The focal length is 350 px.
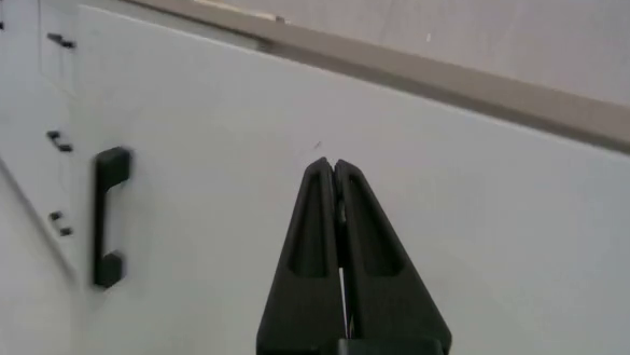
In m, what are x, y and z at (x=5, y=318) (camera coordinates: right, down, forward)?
(-0.728, 0.332, 0.810)

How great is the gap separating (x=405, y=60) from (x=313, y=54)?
8.4 cm

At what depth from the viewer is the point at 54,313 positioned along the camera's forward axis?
2.784 ft

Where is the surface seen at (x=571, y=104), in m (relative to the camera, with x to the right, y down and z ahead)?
(0.134, -0.038, 0.186)

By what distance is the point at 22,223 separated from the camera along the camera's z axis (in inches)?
44.53

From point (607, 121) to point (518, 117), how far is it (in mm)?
39

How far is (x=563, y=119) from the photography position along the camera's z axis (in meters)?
0.183

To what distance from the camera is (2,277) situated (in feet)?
3.025

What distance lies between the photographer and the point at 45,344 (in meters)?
0.770

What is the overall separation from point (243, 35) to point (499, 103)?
0.831 feet

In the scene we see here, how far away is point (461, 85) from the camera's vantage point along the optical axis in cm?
21.7

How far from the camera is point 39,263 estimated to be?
0.989 metres

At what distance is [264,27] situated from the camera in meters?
0.330

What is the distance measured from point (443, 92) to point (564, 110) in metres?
0.066

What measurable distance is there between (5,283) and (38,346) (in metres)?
0.262

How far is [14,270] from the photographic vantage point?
3.124 feet

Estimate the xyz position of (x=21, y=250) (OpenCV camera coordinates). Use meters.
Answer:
(-0.872, 0.217, 1.021)
